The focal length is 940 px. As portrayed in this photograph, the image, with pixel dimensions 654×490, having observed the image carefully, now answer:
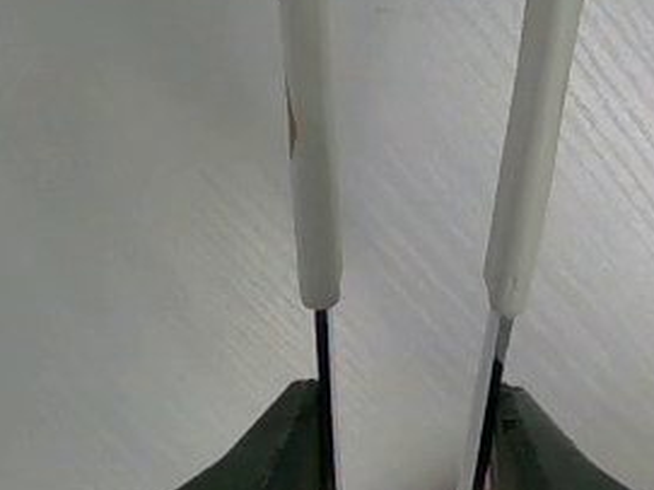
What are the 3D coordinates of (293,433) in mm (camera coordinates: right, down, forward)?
(-4, 23, 118)

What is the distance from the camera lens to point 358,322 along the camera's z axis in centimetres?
24.3

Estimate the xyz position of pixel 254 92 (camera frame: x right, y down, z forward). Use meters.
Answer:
(-0.017, -0.036, 0.229)

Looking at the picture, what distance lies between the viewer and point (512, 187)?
0.229 m

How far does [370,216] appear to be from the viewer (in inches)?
9.28

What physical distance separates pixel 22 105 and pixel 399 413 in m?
0.121

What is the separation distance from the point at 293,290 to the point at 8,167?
0.245 ft

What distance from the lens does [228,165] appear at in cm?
23.4

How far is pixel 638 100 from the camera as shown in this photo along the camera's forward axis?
22.5cm

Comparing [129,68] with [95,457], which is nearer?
[129,68]

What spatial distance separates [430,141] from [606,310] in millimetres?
64

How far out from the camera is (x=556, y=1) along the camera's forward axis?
217 mm

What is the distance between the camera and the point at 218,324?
245 mm

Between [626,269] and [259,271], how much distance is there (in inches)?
3.69

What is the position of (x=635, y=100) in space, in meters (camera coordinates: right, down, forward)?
(0.076, -0.036, 0.225)

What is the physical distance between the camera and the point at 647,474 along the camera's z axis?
251mm

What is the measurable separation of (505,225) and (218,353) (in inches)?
3.18

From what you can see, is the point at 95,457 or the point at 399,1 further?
the point at 95,457

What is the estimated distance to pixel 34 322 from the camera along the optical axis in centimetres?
24.7

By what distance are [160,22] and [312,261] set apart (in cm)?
6.7
